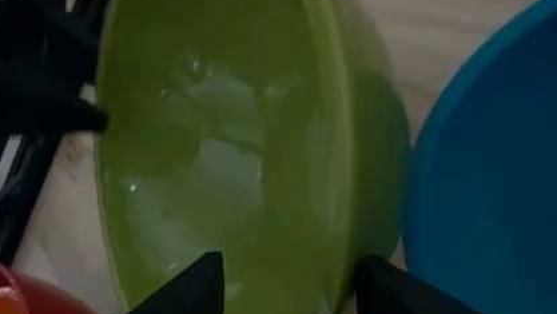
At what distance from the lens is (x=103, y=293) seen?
1.324 feet

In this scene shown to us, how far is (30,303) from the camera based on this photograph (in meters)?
0.241

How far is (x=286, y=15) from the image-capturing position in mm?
183

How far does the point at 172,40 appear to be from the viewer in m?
0.209

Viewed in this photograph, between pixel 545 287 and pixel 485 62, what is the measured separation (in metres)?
0.095

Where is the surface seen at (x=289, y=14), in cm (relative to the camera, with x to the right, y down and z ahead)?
(0.4, -5.8, 18.2)

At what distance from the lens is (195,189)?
214 mm

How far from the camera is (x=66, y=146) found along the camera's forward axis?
54.4 cm

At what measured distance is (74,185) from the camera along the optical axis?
1.652ft

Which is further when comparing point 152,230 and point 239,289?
point 152,230

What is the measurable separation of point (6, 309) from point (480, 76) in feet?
1.147

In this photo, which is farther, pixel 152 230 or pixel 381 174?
pixel 152 230

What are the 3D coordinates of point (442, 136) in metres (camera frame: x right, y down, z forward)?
(0.059, -0.007, 0.161)

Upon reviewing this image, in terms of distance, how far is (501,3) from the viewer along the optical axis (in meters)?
0.230

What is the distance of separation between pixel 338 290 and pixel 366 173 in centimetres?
2.8

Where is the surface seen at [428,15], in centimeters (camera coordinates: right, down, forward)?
(8.3, -7.9, 25.5)

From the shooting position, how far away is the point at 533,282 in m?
0.177

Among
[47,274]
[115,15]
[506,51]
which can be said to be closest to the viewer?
[506,51]

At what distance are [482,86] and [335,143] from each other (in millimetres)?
91

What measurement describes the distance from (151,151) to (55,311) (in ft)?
0.407

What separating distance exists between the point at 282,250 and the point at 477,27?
155 millimetres

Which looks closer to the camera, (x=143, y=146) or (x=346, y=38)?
(x=346, y=38)

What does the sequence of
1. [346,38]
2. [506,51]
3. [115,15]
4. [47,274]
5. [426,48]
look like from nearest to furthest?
1. [346,38]
2. [506,51]
3. [115,15]
4. [426,48]
5. [47,274]
